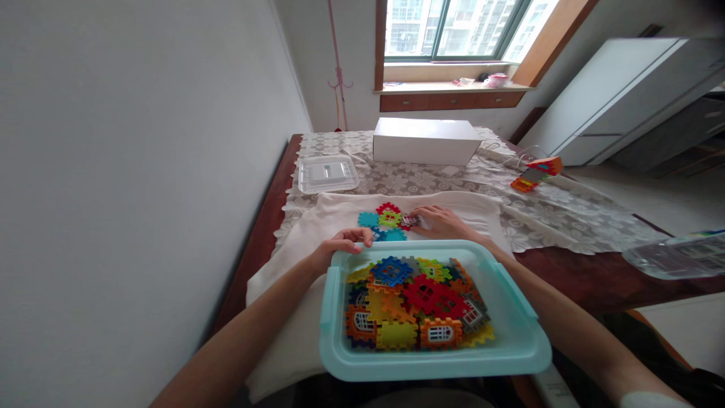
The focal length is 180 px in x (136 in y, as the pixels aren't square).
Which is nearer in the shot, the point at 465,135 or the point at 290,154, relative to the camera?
the point at 465,135

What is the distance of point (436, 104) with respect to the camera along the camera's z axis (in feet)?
5.97

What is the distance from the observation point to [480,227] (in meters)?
0.45

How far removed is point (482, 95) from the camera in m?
1.80

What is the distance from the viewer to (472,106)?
6.310ft

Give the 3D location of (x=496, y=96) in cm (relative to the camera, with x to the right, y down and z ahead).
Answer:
(129.3, -142.7, 184.7)

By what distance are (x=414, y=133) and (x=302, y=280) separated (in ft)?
1.99

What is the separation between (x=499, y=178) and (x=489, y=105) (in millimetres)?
2015

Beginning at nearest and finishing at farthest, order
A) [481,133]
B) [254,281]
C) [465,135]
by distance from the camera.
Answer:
[254,281], [465,135], [481,133]

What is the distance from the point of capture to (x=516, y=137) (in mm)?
2392

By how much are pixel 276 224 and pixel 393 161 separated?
48.0 centimetres

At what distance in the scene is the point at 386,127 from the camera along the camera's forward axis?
2.069ft

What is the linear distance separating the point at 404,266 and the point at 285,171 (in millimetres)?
571

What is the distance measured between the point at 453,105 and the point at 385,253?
227.0cm

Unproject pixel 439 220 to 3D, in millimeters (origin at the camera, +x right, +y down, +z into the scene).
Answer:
(146, 56, 386)

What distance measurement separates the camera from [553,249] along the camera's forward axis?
41.0cm

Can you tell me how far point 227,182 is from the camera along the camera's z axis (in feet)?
1.42

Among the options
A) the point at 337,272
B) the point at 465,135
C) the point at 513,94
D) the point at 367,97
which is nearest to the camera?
the point at 337,272

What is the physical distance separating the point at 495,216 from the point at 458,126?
0.44m

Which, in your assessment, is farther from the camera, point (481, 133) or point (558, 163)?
point (481, 133)

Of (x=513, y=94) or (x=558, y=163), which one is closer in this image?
(x=558, y=163)

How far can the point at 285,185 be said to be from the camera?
0.57 m

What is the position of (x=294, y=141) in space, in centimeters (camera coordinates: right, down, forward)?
(-34.8, -35.1, 80.5)
